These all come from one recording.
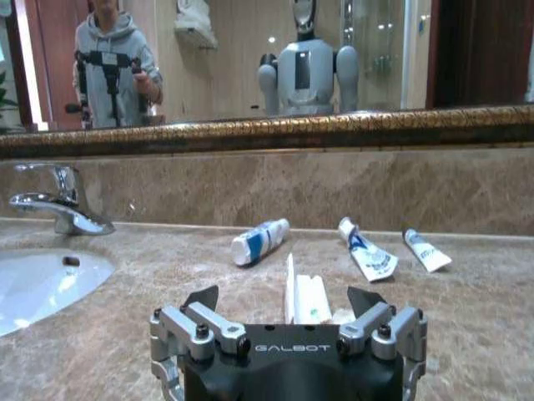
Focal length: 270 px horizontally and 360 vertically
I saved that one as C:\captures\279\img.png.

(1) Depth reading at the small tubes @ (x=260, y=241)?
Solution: 44.7 centimeters.
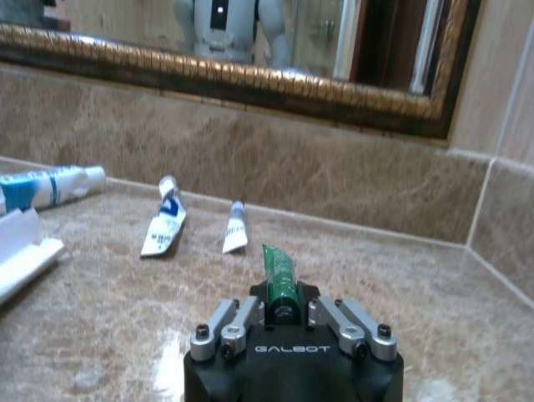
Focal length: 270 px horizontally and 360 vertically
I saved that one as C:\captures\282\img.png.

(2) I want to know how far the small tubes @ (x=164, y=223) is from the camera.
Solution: 36.7 centimeters.
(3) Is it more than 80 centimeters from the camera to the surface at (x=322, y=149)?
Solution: No.
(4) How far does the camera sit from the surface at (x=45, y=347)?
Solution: 20.4 centimeters.
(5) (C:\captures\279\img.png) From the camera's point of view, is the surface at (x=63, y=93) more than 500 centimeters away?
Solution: No.
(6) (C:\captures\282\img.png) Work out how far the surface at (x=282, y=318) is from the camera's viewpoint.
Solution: 18.1 centimeters.
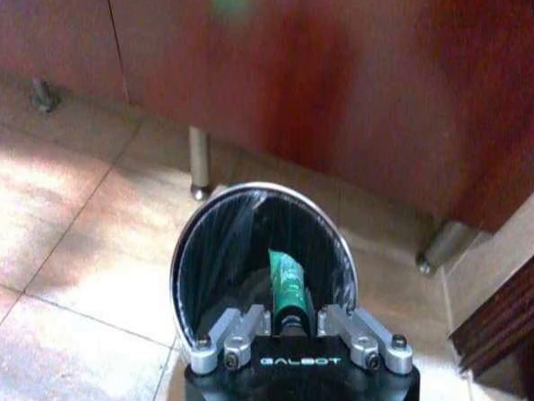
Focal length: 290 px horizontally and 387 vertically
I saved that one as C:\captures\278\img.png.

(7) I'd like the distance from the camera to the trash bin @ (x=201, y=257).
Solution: 42.6 centimeters.
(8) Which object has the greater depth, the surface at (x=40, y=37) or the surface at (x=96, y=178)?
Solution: The surface at (x=96, y=178).
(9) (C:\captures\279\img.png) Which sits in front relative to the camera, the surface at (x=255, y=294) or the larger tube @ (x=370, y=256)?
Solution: The surface at (x=255, y=294).
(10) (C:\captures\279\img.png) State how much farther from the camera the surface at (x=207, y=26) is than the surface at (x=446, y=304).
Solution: 218.1 centimeters.
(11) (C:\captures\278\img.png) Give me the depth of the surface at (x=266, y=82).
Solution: 51.3 centimeters.
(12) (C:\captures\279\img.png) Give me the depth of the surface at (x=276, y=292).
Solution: 36.2 centimeters.
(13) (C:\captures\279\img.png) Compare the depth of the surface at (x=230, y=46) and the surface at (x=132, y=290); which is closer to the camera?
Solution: The surface at (x=132, y=290).
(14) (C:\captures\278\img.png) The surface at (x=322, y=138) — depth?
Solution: 54.5 centimeters.
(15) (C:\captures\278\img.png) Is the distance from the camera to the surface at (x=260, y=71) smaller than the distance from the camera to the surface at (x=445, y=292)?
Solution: Yes.
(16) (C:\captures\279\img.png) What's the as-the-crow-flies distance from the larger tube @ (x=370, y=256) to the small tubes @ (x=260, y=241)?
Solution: 17.4 centimeters.
